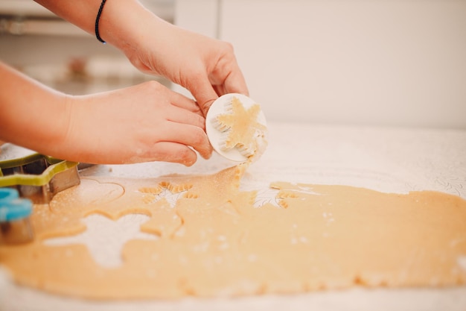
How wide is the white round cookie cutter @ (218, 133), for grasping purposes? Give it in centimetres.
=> approx. 6.8 centimetres
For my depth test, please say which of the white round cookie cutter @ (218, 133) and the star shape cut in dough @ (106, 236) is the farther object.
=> the white round cookie cutter
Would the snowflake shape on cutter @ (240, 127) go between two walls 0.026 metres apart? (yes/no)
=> no
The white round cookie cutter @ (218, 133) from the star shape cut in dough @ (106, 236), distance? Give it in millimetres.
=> approx. 150 millimetres
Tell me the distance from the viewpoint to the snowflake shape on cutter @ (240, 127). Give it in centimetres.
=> approx. 39.2 centimetres
